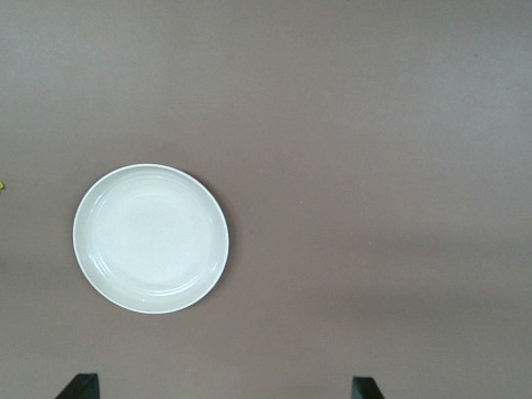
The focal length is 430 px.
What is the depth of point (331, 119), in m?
0.538
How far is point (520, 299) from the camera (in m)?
0.595
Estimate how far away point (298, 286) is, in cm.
59.0
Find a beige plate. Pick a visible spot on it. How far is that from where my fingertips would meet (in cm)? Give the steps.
Where the fingertips would meet: pixel (229, 386), depth ≈ 16.4 cm
Beige plate: pixel (152, 238), depth ≈ 56.9 cm
Ahead = object depth - fingertip depth = 56.9 - 16.4 = 40.5 cm
Right of the fingertips ≈ -12.9 cm
Down from the fingertips ≈ -4.8 cm
Distance = √(ahead² + right² + down²) = √(40.5² + (-12.9)² + (-4.8)²) = 42.8 cm
